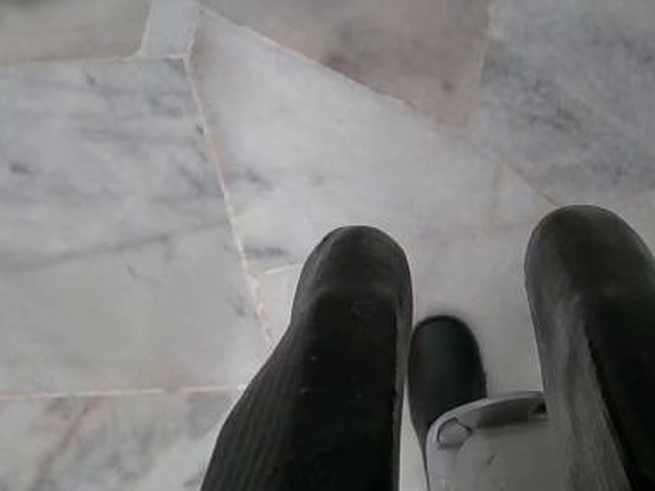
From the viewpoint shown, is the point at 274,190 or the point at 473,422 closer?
the point at 473,422

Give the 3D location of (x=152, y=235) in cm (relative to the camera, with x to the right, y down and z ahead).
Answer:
(-16.2, -1.0, 68.8)

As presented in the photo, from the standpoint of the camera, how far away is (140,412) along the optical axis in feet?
2.29

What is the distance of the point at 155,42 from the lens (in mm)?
678

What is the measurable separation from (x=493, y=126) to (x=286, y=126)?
192mm

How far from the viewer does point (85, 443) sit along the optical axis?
70.8 centimetres

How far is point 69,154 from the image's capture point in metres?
0.70

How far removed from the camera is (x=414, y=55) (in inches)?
25.10

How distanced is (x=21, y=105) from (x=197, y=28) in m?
0.18

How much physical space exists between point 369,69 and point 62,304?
1.204 feet

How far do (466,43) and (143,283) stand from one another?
0.38m

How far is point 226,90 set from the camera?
0.67 metres

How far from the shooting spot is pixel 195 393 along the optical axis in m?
0.69

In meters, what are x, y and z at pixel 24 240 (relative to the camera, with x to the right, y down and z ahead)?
(-0.285, -0.006, 0.711)

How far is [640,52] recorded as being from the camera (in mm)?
605

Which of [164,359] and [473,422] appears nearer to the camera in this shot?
[473,422]

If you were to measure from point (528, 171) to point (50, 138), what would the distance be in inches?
17.84

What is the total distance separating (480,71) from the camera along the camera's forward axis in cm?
62.9

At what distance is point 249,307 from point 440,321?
0.18 metres

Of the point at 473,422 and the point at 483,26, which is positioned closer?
the point at 473,422

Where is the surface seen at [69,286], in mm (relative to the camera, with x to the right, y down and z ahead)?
(-242, 39, 705)
